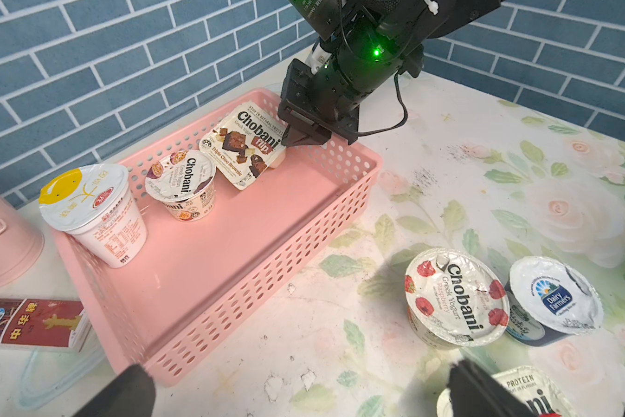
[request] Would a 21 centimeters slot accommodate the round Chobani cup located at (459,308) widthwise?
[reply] yes
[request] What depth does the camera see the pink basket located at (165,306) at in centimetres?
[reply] 36.3 centimeters
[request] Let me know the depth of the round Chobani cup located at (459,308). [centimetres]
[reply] 30.3 centimeters
